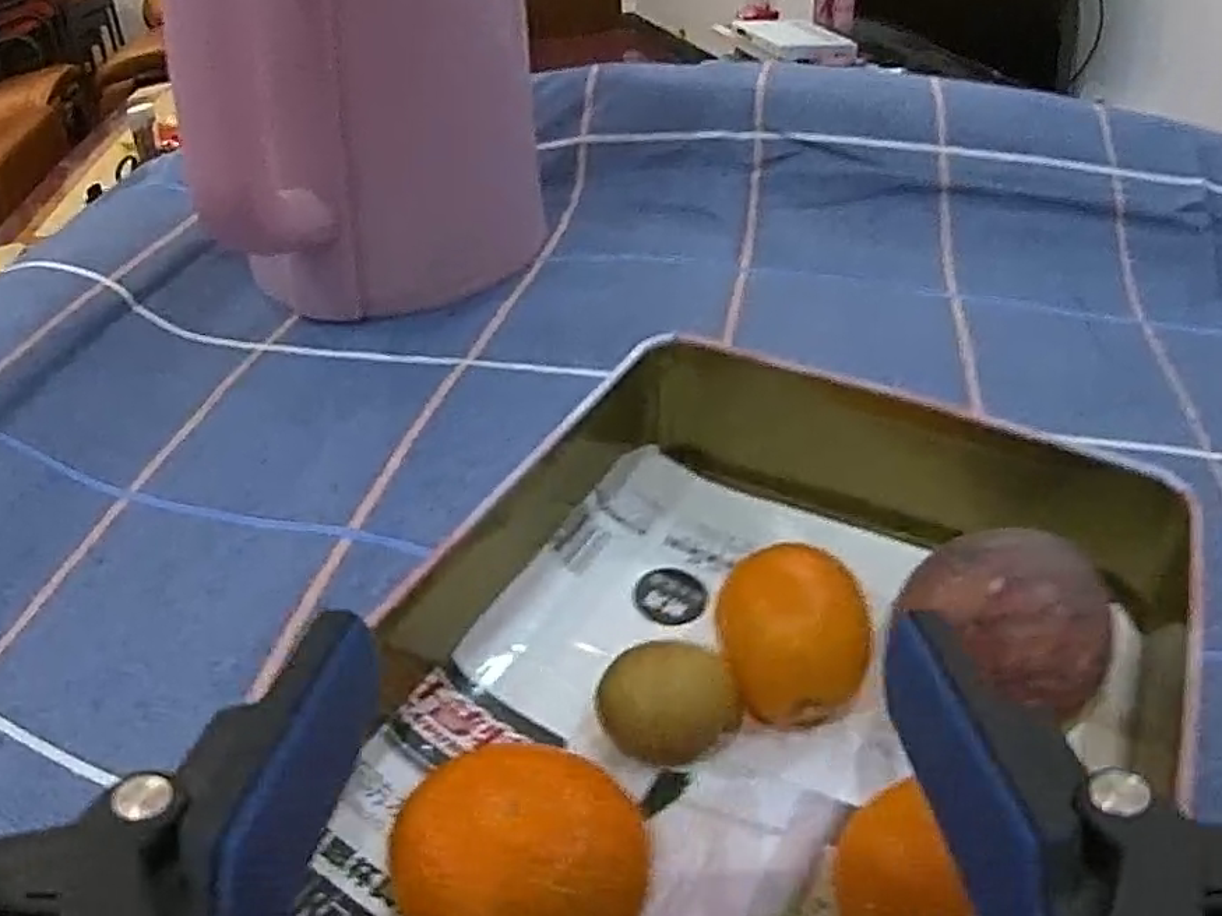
Is the greenish fruit at (671, 704) narrow enough for fingers limited to a 0.06 metres opening?
A: Yes B: No
Answer: A
To end up at the large reddish-purple fruit at (1020, 596), should the greenish fruit at (671, 704) be nudged left or right?
A: right B: left
Answer: A
